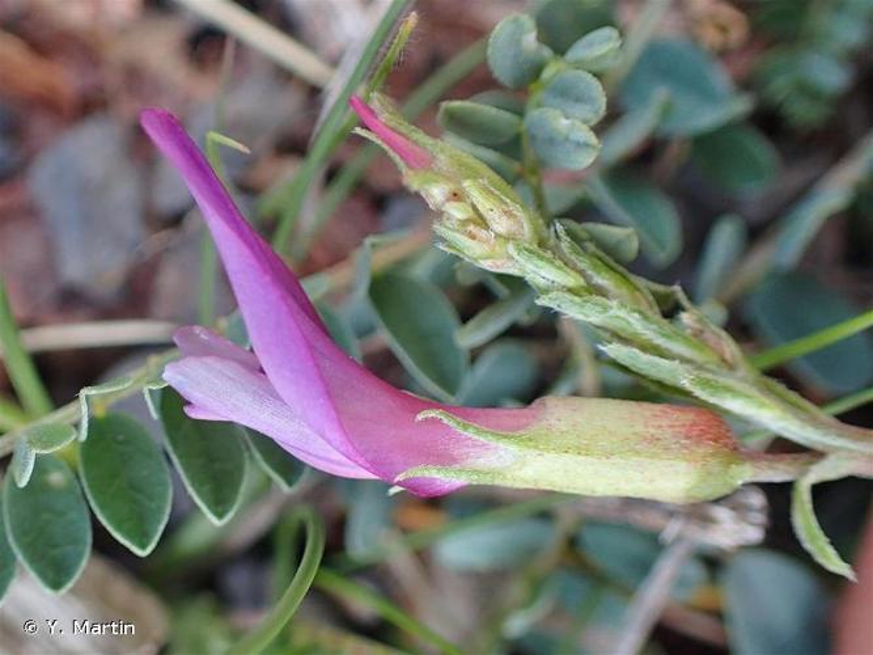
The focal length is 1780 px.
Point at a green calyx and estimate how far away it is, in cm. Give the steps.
Position in the image: (605, 451)
Opposite edges: (406, 472), (751, 467)
Span in the image = sqrt((751 - 406)^2 + (472 - 467)^2) = 345 px
True span: about 1.3 cm
Distance from the camera = focal length * true span / span in the image = 1780 * 1.3 / 345 = 6.7 cm
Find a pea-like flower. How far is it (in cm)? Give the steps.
Position in the image: (398, 418)
Opposite edges: (183, 329), (728, 491)
Span in the image = sqrt((728 - 183)^2 + (491 - 329)^2) = 569 px
True span: about 2.1 cm
Distance from the camera = focal length * true span / span in the image = 1780 * 2.1 / 569 = 6.6 cm
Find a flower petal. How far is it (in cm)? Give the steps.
Position in the image: (316, 358)
Opposite edges: (143, 114), (445, 491)
Span in the image = sqrt((445 - 143)^2 + (491 - 114)^2) = 483 px
True span: about 1.7 cm
Distance from the camera = focal length * true span / span in the image = 1780 * 1.7 / 483 = 6.3 cm
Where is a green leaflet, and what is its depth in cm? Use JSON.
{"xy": [126, 481], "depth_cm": 7.4}
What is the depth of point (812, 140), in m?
0.100
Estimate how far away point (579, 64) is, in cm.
7.4
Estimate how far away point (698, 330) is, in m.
0.069
